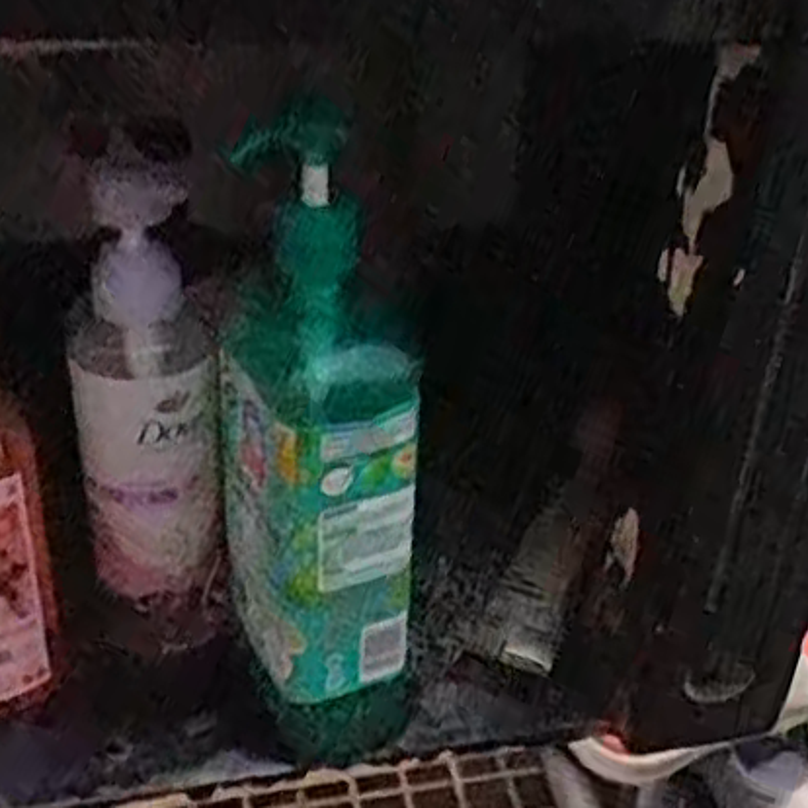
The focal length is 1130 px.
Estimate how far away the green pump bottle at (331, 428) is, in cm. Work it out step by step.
Edges: (318, 94), (318, 762)
Real span ≈ 27.4 cm
Span in pixels = 762 - 94 = 668 px
Distance from the camera = focal length * real span / span in pixels = 1130 * 27.4 / 668 = 46.4 cm
